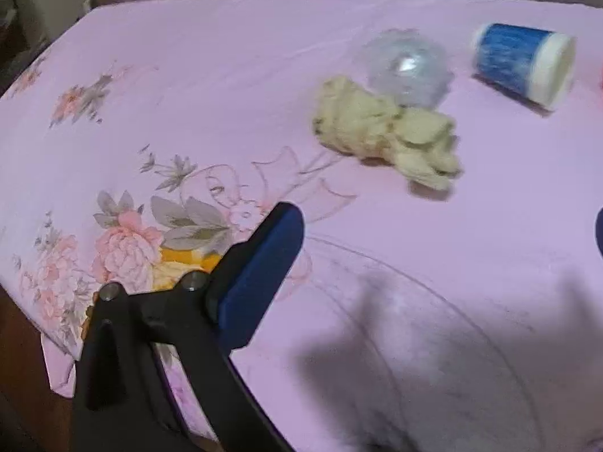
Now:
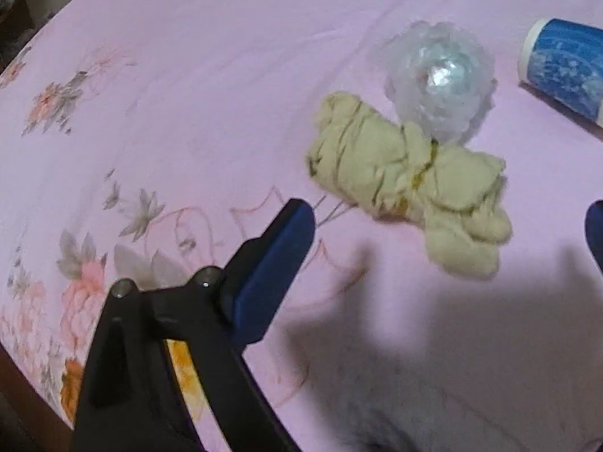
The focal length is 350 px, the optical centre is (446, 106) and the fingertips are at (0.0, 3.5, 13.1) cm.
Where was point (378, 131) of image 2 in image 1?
[363, 98]
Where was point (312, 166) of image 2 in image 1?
[316, 126]
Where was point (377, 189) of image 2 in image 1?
[364, 132]
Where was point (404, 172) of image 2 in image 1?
[382, 122]
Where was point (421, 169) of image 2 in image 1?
[394, 118]
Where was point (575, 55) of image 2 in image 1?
[509, 46]
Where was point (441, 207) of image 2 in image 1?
[407, 144]
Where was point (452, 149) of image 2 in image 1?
[416, 109]
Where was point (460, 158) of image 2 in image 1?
[420, 114]
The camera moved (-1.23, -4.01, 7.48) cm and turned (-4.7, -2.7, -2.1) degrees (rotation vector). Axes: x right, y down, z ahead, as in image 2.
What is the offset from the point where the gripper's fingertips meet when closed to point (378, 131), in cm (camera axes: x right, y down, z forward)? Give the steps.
Match in image 1: (363, 98)
Lens distortion: small
Without the rotation = (363, 98) rotated by (4.7, 2.7, 2.1) degrees = (381, 67)
Disparity in y = 67 - 131 = -64 px
Pixels from centre = 67 - 106 = -39 px
Depth = (focal length * move down - pixels from centre * move ahead) / disparity = (350 * (-4.01) - (-39) * 7.48) / (-64) = (-1403.5 - (-291.72)) / (-64) = -1111.78 / (-64) = 17.4 cm
Right of the camera = (x - centre x) * depth / focal length = (378 - 446) * 17.4 / 350 = -3.4 cm
Down from the camera = (y - centre y) * depth / focal length = (131 - 106) * 17.4 / 350 = 1.2 cm
From the fingertips = (right, down, depth) - fingertips = (-3.4, 1.2, 17.4) - (0.0, 3.5, 13.1) = (-3.4, -2.3, 4.3) cm
Between the fingers? no
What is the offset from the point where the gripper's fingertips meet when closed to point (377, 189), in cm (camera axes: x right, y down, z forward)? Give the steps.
Match in image 1: (364, 132)
Lens distortion: small
Without the rotation = (364, 132) rotated by (4.7, 2.7, 2.1) degrees = (381, 100)
Disparity in y = 100 - 189 = -89 px
Pixels from centre = 100 - 106 = -6 px
Depth = (focal length * move down - pixels from centre * move ahead) / disparity = (350 * (-4.01) - (-6) * 7.48) / (-89) = (-1403.5 - (-44.88)) / (-89) = -1358.62 / (-89) = 15.3 cm
Right of the camera = (x - centre x) * depth / focal length = (377 - 446) * 15.3 / 350 = -3.0 cm
Down from the camera = (y - centre y) * depth / focal length = (189 - 106) * 15.3 / 350 = 3.6 cm
From the fingertips = (right, down, depth) - fingertips = (-3.0, 3.6, 15.3) - (0.0, 3.5, 13.1) = (-3.0, 0.1, 2.2) cm
Between the fingers? no
